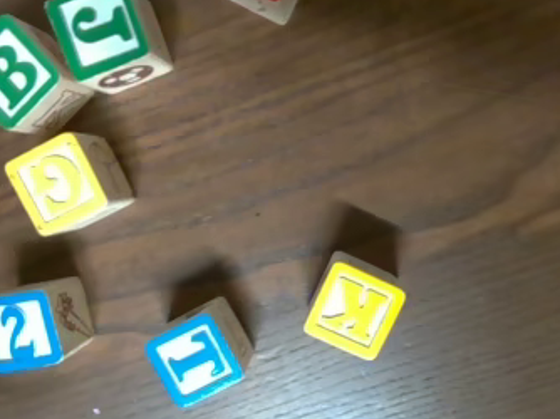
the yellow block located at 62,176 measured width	1.5 in
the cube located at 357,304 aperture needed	1.2 in
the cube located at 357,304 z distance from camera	8.0 in
